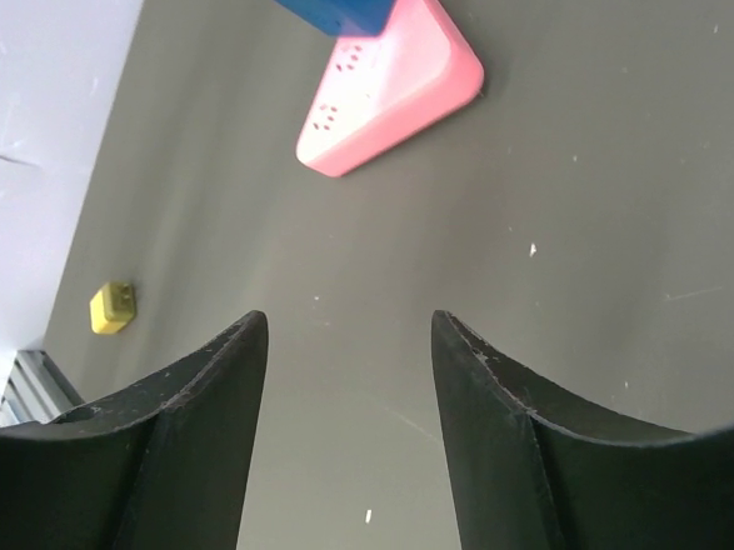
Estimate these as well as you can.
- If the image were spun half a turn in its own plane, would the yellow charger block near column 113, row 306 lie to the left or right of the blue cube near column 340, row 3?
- right
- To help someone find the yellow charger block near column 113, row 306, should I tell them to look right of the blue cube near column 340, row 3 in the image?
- no
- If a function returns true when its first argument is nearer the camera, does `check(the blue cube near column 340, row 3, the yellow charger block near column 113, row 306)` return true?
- yes
